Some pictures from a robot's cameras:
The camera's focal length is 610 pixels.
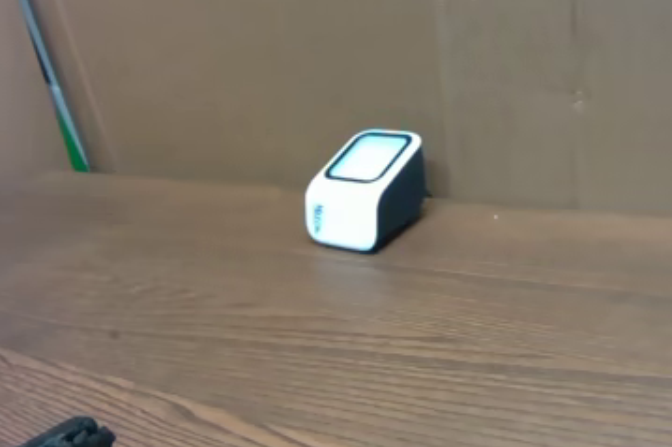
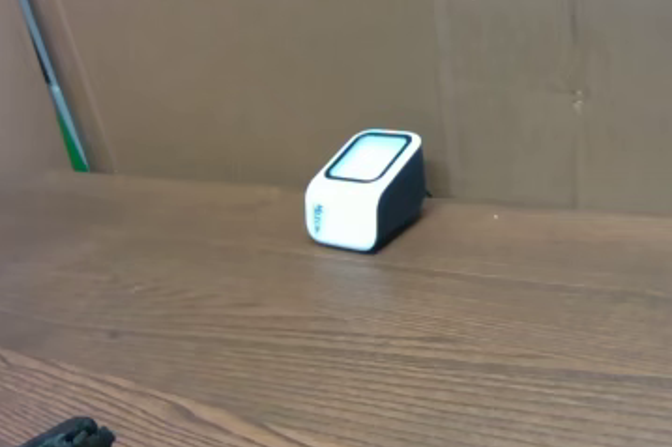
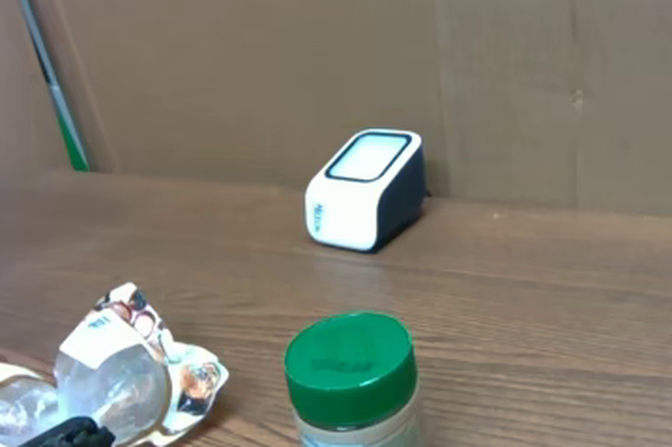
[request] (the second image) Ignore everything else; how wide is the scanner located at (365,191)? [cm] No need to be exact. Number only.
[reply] 12
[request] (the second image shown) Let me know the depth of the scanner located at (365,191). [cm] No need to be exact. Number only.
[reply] 58
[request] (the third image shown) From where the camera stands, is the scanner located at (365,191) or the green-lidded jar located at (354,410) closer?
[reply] green-lidded jar
